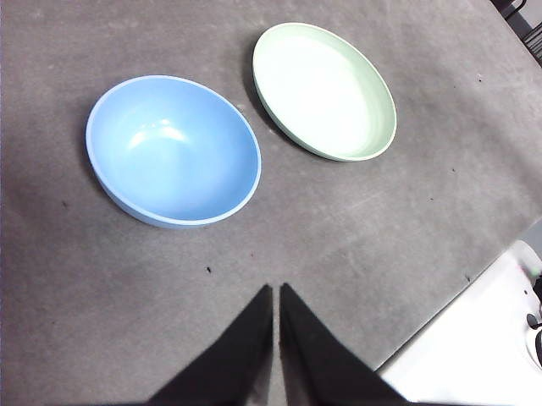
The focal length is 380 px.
Q1. To slip past the blue bowl at [174, 151] without contact, should the gripper travel along the right or left part of the frame?
a) left b) right
A1. b) right

Q2. If the image were mirrored left to right before planning, on which side, right or left, would the blue bowl at [174, 151] appear?
a) right b) left
A2. a) right

